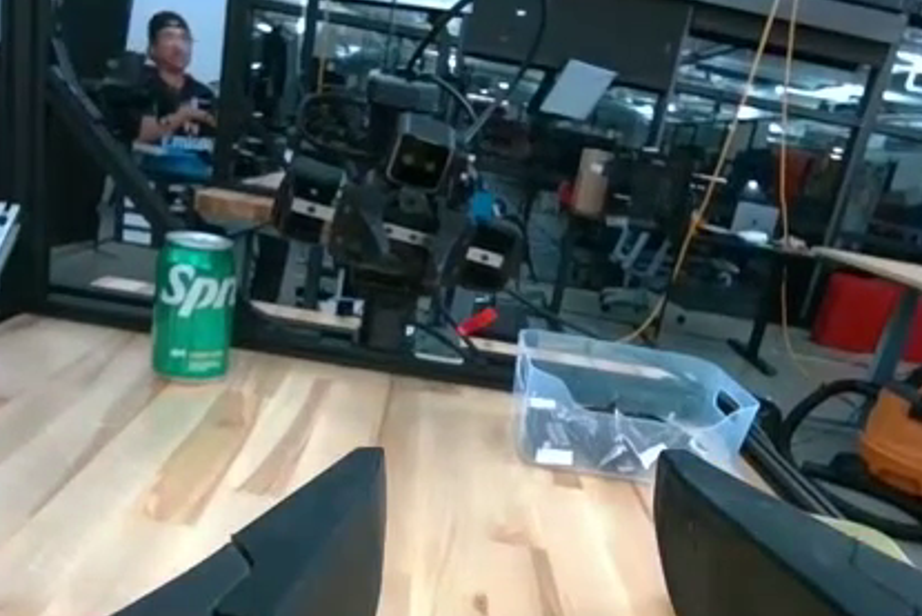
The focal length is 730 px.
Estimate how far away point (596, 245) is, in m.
4.32
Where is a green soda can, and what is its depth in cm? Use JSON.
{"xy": [196, 305], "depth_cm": 59.4}
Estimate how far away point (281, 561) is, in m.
0.07
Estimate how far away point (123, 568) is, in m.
0.38
